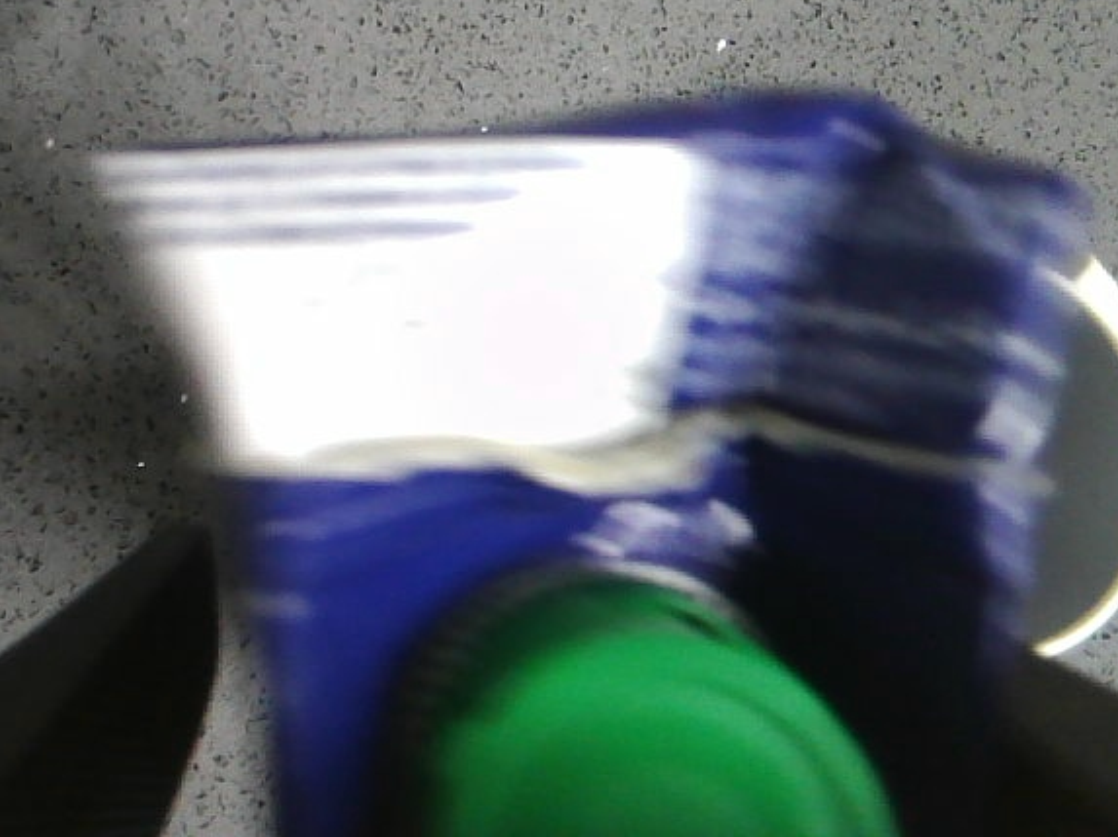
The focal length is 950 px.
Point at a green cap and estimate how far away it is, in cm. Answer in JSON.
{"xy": [613, 709], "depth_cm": 7.5}
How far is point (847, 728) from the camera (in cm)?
8.5
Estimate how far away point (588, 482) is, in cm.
9.0
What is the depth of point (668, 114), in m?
0.10
